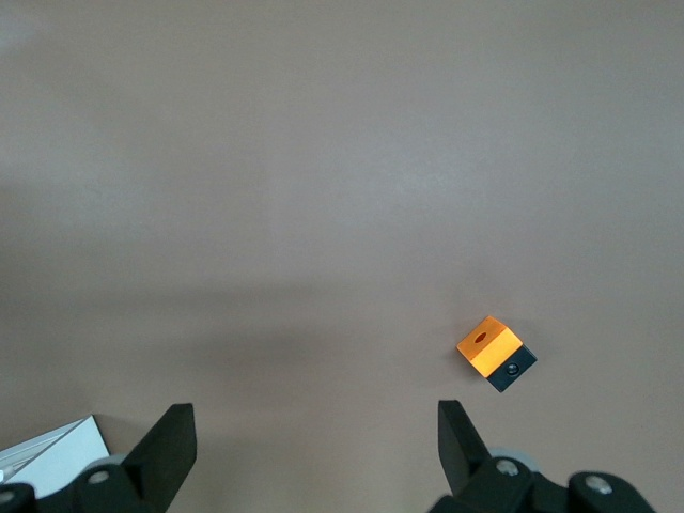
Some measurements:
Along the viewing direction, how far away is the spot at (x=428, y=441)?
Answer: ~0.662 meters
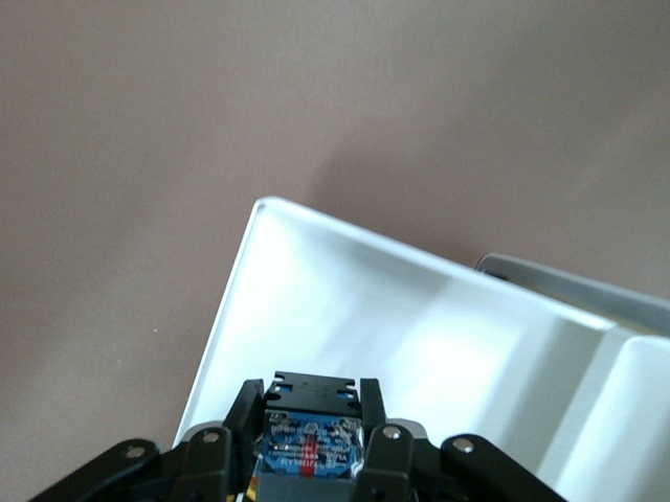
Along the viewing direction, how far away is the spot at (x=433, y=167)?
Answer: ~0.302 meters
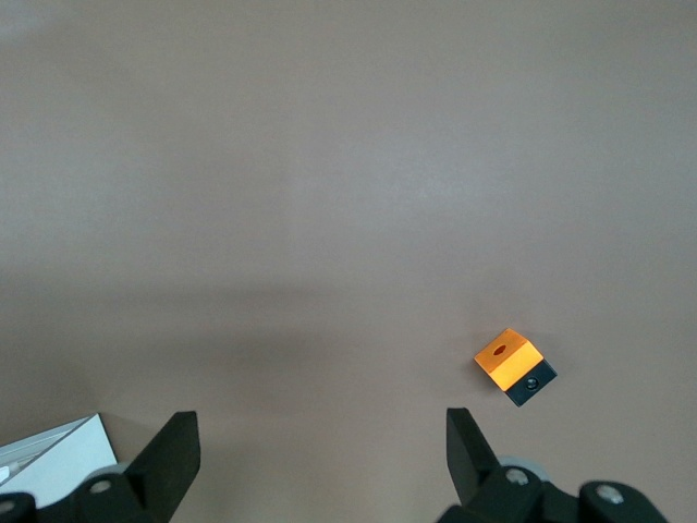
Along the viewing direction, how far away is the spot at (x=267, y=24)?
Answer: ~0.595 meters
